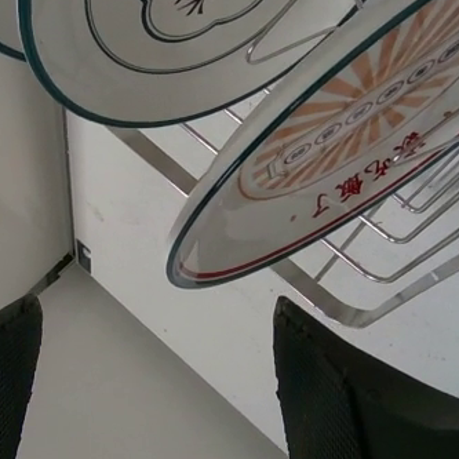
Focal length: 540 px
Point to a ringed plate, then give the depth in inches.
(179, 4), 8.8 in
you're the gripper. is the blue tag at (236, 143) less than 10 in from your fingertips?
No blue tag in view
